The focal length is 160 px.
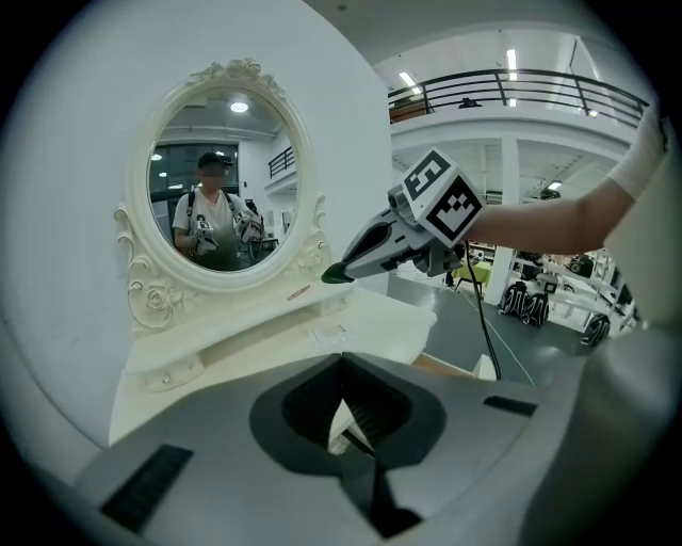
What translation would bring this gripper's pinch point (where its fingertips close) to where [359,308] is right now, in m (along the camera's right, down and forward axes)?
(0.071, 0.079, 0.485)

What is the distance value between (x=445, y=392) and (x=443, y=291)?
3.013m

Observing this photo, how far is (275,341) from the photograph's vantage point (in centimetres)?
43.0

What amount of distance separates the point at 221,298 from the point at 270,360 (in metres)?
0.223

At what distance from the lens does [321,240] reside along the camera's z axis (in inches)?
23.82

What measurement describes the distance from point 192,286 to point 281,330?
28.8cm

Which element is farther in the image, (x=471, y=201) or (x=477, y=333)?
(x=477, y=333)

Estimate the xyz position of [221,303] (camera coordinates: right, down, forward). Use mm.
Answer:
(-335, 85, 397)

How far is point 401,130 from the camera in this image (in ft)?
6.926

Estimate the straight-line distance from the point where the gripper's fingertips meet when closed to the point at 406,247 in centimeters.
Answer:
12.8

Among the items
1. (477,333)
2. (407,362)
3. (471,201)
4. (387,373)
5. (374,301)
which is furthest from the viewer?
(477,333)

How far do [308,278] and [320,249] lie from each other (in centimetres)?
12.2

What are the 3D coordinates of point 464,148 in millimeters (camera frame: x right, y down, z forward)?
(2164, -2155, 1931)

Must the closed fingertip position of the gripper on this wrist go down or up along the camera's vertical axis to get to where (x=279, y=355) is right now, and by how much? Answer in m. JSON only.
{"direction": "down", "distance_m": 0.162}

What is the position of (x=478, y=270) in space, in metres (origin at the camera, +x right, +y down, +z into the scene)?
(2.548, -0.058, 2.380)

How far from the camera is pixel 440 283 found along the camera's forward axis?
2.954 m

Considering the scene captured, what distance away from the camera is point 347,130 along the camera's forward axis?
1.918ft

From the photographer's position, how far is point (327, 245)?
62.6 cm

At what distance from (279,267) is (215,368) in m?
0.346

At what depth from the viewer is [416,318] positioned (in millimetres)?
521

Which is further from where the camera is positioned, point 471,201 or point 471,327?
point 471,327

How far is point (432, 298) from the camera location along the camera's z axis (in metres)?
2.276

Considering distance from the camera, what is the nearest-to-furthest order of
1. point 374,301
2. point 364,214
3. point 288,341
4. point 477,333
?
point 288,341
point 374,301
point 364,214
point 477,333

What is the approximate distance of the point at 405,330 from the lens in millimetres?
463

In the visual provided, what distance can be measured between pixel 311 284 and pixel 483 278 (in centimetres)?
324.2

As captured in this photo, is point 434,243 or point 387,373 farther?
point 434,243

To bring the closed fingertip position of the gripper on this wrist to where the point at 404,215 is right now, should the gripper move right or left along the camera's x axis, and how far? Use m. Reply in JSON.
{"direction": "right", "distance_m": 0.072}
